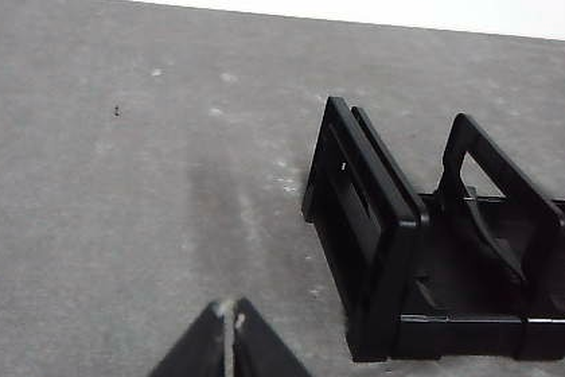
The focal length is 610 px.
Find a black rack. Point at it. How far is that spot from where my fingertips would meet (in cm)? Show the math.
Where the fingertips would meet: pixel (234, 319), depth ≈ 12.3 cm
Black rack: pixel (522, 273), depth ≈ 29.4 cm
Forward = object depth − fingertip depth = 29.4 − 12.3 = 17.1 cm
Right of the fingertips ≈ 13.9 cm
Down from the fingertips ≈ 1.9 cm
Distance = √(forward² + right² + down²) = √(17.1² + 13.9² + 1.9²) = 22.1 cm
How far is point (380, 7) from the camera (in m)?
0.728
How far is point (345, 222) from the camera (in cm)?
32.1
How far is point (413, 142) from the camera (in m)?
0.481
